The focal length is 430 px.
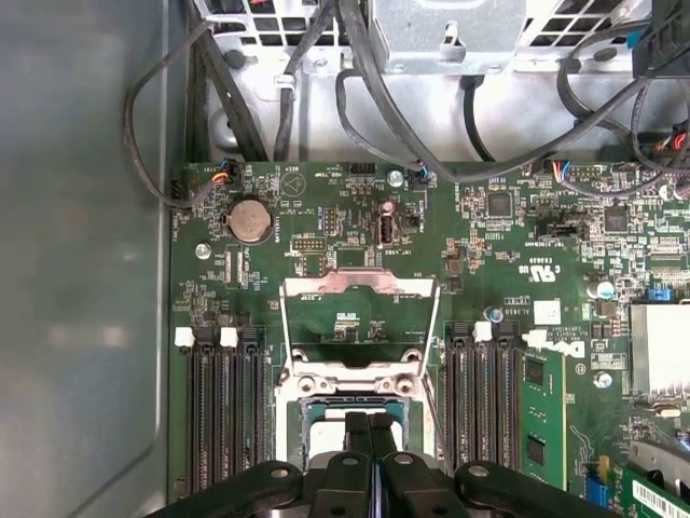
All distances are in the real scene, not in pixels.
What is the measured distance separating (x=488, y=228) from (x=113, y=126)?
171 mm

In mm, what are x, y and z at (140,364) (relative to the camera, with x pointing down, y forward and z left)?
(44, 185, 88)

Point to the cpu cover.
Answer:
(361, 285)

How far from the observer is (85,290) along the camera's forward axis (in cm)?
14.4

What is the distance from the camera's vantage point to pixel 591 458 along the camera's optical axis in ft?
0.673

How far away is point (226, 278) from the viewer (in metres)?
0.209

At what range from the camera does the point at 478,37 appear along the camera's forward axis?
0.431 feet

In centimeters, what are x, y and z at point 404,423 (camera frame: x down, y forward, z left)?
(7.5, 20.2, -3.0)

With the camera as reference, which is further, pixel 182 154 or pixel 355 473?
pixel 182 154

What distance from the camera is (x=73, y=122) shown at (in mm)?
137

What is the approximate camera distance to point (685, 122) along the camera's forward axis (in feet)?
0.678

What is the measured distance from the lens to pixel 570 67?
0.751ft

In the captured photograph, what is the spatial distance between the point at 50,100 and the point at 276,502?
129 mm

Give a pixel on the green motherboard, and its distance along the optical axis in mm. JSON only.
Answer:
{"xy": [325, 194], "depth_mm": 212}

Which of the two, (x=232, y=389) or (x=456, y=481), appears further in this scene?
(x=232, y=389)

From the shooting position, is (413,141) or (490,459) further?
(490,459)

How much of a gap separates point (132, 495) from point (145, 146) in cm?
14.8

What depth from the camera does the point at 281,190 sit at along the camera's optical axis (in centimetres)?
21.2

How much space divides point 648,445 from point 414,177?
0.497 feet
